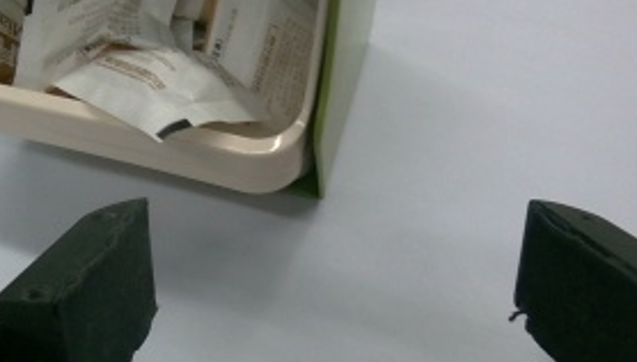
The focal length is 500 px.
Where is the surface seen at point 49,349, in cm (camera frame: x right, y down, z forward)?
(-3.5, 2.2, 6.2)

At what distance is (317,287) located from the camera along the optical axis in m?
0.181

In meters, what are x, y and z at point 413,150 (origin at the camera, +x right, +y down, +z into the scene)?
(0.043, -0.014, 0.228)

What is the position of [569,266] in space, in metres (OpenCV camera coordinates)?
(0.041, 0.014, 0.083)

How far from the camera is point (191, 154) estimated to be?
0.140 meters

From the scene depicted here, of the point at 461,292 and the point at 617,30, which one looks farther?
the point at 617,30

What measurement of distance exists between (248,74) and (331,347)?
3.71 inches

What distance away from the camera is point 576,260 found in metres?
0.081

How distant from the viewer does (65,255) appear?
2.86 inches

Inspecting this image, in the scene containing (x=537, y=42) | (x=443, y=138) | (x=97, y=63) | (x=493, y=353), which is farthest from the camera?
(x=537, y=42)

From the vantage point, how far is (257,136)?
0.145 metres

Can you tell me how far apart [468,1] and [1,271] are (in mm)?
287

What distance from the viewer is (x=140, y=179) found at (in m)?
0.208

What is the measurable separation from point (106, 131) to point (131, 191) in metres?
0.068

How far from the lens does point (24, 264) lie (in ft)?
0.586

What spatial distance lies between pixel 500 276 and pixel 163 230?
0.427ft

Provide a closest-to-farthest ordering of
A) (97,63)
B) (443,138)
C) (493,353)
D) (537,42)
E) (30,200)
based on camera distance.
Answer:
(97,63)
(493,353)
(30,200)
(443,138)
(537,42)

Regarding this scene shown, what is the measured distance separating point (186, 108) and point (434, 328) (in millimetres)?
112

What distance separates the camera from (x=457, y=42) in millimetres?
283

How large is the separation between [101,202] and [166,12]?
8.3 cm

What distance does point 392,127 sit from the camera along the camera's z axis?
0.777ft

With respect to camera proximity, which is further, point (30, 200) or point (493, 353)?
point (30, 200)

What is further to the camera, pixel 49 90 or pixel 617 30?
pixel 617 30
